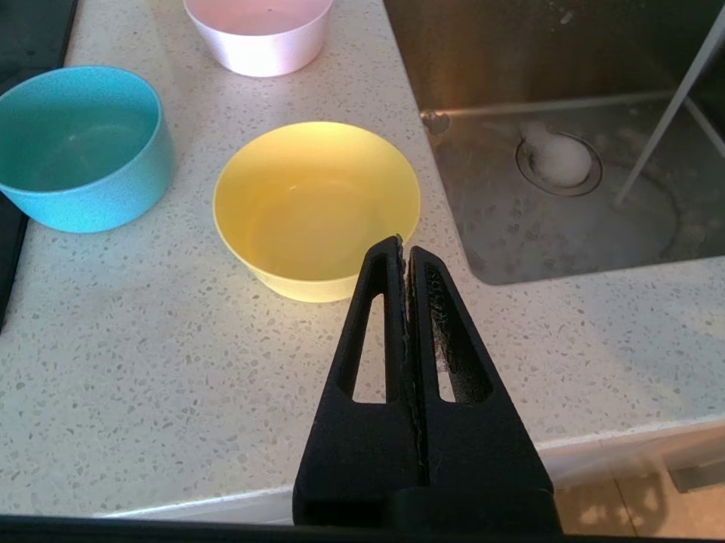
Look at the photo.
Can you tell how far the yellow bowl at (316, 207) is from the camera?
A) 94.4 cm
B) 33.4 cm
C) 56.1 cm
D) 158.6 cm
B)
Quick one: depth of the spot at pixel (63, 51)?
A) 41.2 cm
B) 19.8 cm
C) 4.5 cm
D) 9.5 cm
A)
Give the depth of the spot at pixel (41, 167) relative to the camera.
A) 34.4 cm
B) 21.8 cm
A)
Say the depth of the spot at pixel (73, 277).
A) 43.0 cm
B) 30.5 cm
B)
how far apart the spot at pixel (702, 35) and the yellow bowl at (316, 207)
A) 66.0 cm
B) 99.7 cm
A)
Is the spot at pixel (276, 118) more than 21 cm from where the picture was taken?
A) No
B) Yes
B)
